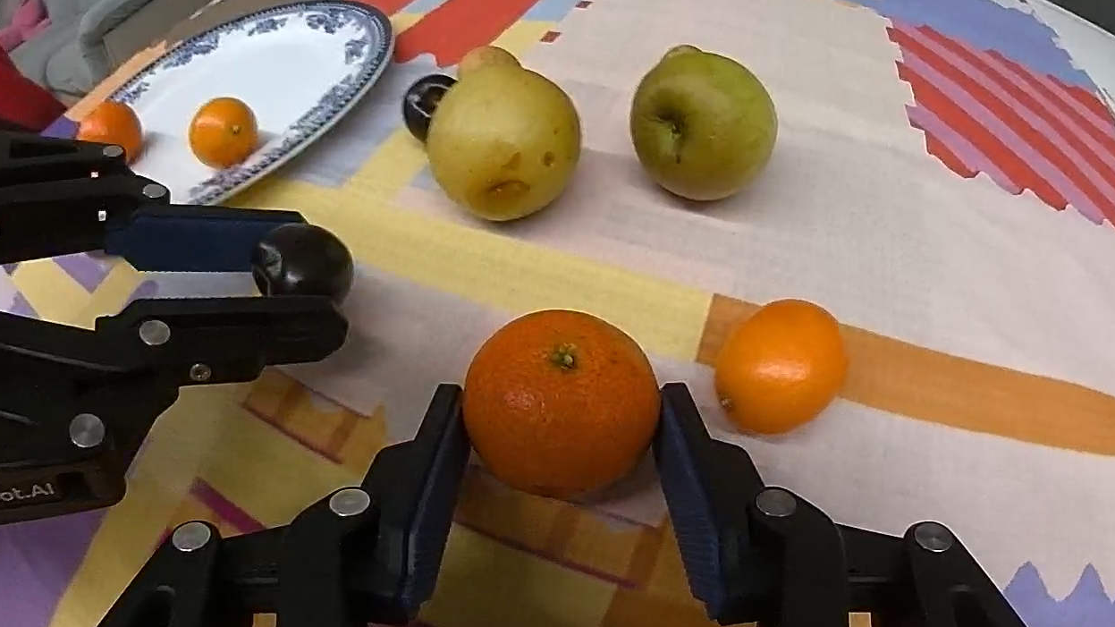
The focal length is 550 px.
If you measured both the green apple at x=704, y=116 and the smaller orange at x=783, y=362, which would turn out narrower?
a) the smaller orange b) the green apple
-> a
State whether the green apple lies to the right or left of the blue-rimmed plate at x=301, y=63 as seen in the image.
a) left b) right
-> b
If the blue-rimmed plate at x=301, y=63 were picked up and set down at the smaller orange at x=783, y=362, which way would it have moved across the image: left or right?
a) right b) left
-> a
